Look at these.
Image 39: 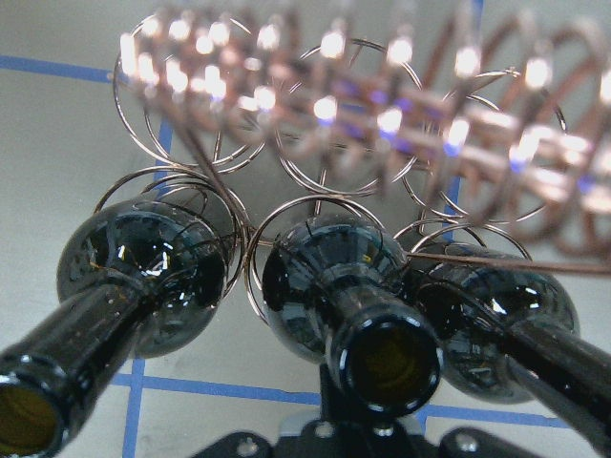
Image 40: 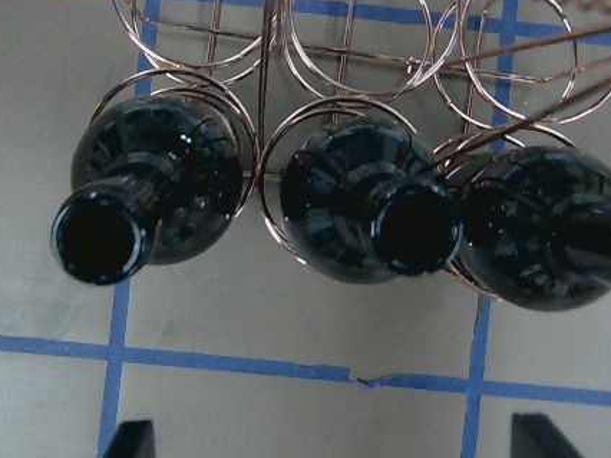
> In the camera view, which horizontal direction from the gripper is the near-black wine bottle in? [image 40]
Left.
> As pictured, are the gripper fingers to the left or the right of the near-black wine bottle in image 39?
Left.
